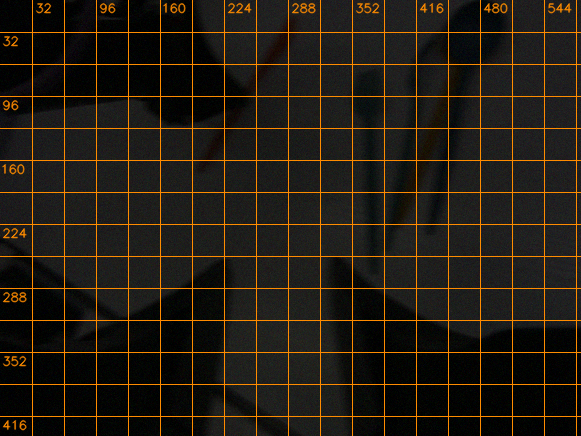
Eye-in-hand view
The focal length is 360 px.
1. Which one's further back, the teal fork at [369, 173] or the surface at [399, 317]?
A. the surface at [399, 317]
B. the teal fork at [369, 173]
B
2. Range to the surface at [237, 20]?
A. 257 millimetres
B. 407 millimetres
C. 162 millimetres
B
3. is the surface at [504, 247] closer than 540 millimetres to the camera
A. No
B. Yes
B
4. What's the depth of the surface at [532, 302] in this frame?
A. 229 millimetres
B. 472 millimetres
A
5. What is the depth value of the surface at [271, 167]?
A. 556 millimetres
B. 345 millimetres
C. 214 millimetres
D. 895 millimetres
B
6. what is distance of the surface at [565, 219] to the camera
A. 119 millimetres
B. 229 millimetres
B
